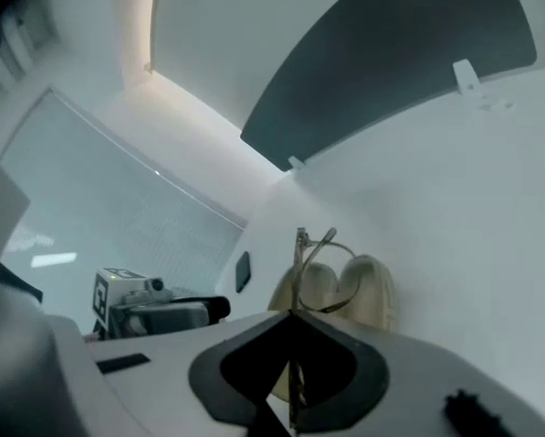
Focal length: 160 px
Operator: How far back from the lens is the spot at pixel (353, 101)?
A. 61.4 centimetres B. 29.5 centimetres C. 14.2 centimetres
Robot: B.
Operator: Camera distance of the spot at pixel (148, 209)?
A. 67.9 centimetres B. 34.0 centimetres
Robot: A.
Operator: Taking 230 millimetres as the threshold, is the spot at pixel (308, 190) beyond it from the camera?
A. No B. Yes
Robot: B.
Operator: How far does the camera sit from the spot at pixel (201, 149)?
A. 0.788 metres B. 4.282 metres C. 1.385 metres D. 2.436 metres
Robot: A.
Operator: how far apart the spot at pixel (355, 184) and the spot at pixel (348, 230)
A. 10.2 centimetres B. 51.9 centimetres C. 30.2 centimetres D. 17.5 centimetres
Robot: A.
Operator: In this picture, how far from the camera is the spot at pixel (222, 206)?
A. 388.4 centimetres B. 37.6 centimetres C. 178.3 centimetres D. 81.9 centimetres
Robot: D.
